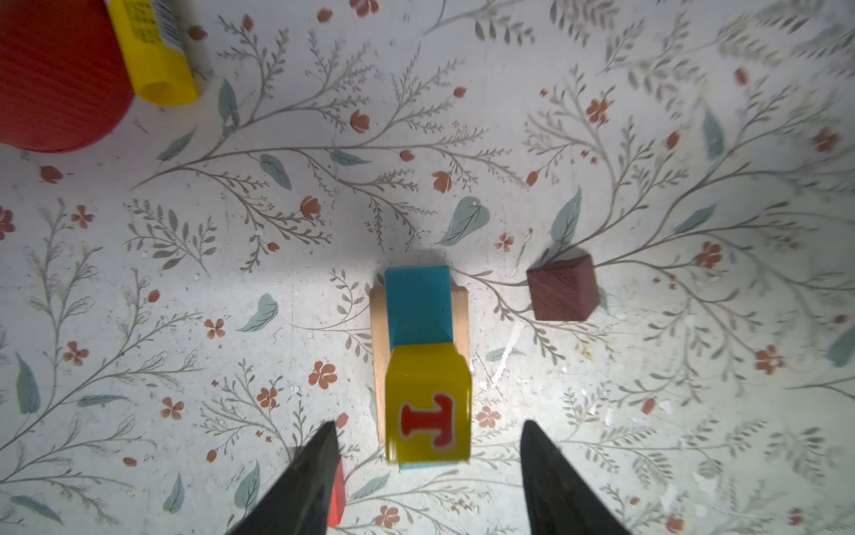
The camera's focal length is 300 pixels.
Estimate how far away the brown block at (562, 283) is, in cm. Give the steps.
Real size ≈ 3.2 cm
Endpoints: (558, 261), (570, 321)
Size in pixels = √((570 - 558)² + (321 - 261)²) = 61 px
Distance from the camera = focal length · real size / size in pixels = 300 · 3.2 / 61 = 15.7 cm
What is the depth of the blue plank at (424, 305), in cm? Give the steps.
Real size ≈ 2.9 cm
Endpoints: (387, 309), (451, 303)
Size in pixels = √((451 - 387)² + (309 - 303)²) = 64 px
Distance from the camera = focal length · real size / size in pixels = 300 · 2.9 / 64 = 13.6 cm
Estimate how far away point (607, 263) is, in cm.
18.1
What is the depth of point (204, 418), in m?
0.18
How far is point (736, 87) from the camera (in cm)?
17.4
